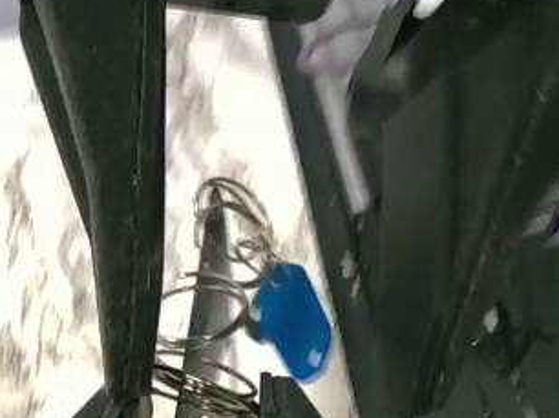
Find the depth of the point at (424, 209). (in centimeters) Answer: 13.0
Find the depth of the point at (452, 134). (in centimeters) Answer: 12.4
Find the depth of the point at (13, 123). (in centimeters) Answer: 56.8
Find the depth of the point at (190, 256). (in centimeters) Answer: 47.9
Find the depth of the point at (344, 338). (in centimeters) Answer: 43.4
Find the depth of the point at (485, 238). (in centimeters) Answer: 11.3
